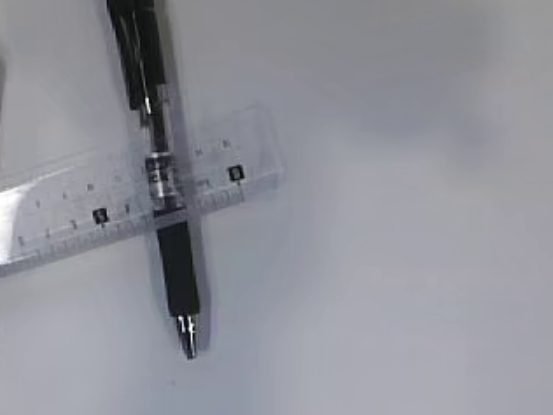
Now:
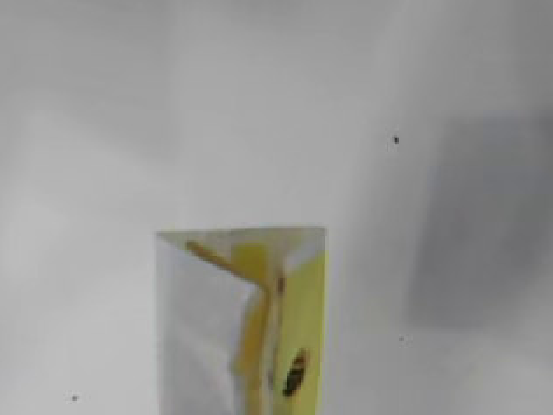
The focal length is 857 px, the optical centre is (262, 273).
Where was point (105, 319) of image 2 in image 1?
out of view
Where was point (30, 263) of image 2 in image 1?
out of view
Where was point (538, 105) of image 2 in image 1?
out of view
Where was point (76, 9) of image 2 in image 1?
out of view
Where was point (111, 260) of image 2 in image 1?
out of view
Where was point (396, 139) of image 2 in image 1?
out of view
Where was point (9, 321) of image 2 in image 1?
out of view
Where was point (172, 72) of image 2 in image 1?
out of view
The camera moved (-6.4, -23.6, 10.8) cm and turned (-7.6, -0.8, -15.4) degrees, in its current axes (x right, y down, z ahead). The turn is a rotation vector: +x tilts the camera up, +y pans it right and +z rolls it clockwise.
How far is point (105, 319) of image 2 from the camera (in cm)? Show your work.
In image 1: out of view, so can't triangulate
Depth by eye ≈ 17.7 cm
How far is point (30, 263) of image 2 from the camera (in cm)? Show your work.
In image 1: out of view, so can't triangulate
Depth by eye ≈ 17.7 cm
